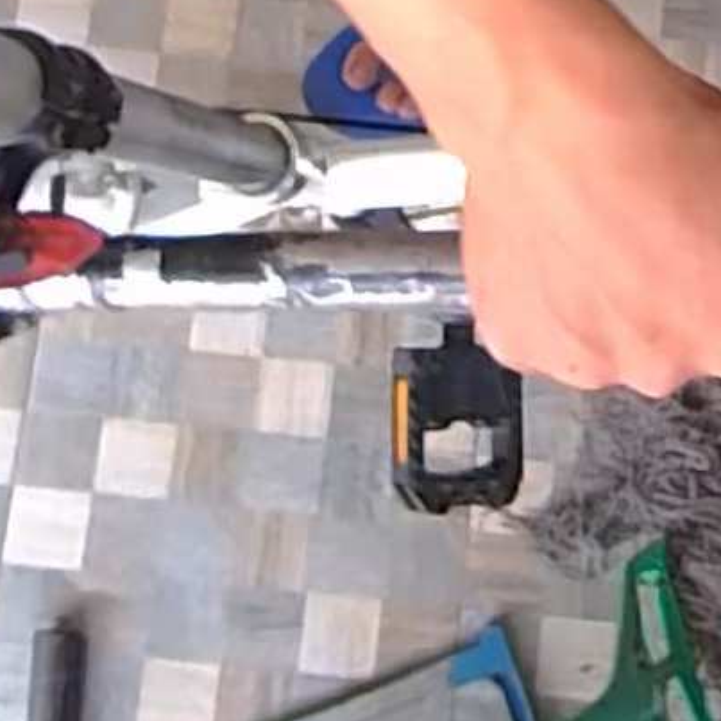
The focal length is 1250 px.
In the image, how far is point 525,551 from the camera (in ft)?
3.688

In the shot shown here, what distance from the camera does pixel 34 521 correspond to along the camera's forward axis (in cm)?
114.7

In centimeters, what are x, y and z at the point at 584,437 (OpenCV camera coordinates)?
(19.7, 6.6, 110.1)

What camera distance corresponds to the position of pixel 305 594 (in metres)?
1.124

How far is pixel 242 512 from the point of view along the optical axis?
1.125 m

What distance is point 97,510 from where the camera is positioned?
1142 mm

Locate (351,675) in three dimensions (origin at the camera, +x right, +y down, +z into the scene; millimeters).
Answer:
(-4, 260, 1112)

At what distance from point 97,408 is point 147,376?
5.1cm

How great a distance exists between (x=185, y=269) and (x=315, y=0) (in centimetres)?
77.6

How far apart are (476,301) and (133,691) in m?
0.849

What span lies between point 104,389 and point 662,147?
89.3cm

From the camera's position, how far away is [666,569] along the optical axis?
3.505 feet

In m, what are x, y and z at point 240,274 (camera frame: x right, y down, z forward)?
(-0.038, -0.029, 0.411)

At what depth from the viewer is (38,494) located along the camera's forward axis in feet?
3.764

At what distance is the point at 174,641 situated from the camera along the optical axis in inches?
44.58

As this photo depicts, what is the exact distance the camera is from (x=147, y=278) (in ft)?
1.397
